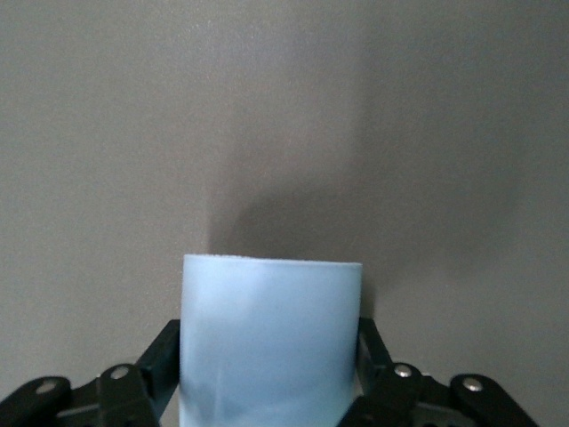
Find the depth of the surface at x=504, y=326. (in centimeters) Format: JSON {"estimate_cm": 18.5}
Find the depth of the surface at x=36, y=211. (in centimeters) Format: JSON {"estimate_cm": 18.9}
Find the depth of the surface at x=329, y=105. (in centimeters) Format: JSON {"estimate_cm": 17.7}
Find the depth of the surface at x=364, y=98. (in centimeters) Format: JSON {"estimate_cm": 17.7}
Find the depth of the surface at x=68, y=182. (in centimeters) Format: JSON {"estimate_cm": 18.7}
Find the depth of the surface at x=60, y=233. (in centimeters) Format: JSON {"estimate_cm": 19.0}
